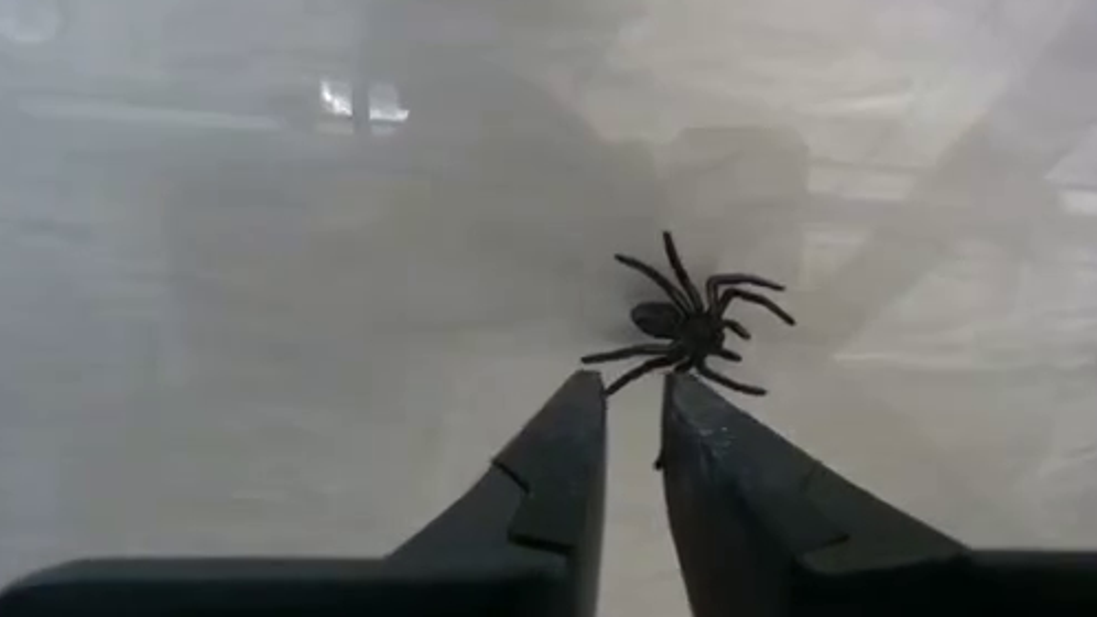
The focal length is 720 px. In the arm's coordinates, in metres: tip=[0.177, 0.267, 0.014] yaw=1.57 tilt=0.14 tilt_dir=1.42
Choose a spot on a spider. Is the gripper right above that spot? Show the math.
Spider: at (683, 325)
Spot straight below the gripper: (626, 365)
Gap right in the image ≈ 0.010 m
Gap up in the image ≈ 0.006 m
Image right, in the arm's axes = (cos(yaw), sin(yaw)) = (cos(1.57), sin(1.57)) = (0.001, 1.000)
Image up, in the arm's axes = (-sin(yaw), cos(yaw)) = (-1.000, 0.001)
Move = gap right · image right + gap up · image up = 0.010 · (0.001, 1.000) + 0.006 · (-1.000, 0.001) = (-0.006, 0.010) m
Target = tip + move = (0.177, 0.267) + (-0.006, 0.010) = (0.171, 0.277) m
Distance to move = √((-0.006)² + 0.010²) = 0.012 m
Lined up (within 0.02 m)? 0.012 < 0.02, so yes
